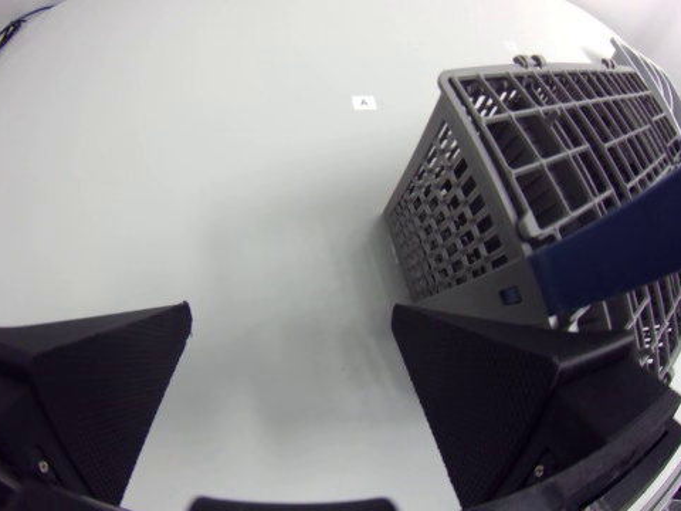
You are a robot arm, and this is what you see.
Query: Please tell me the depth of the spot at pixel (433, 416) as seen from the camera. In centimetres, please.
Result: 8 centimetres
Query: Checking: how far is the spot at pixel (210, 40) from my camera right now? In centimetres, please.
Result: 24 centimetres
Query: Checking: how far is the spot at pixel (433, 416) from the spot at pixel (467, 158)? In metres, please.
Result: 0.08 metres
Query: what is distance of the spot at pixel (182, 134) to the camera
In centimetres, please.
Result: 21 centimetres
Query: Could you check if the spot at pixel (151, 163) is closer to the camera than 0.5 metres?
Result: yep
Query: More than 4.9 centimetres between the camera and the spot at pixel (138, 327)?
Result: yep
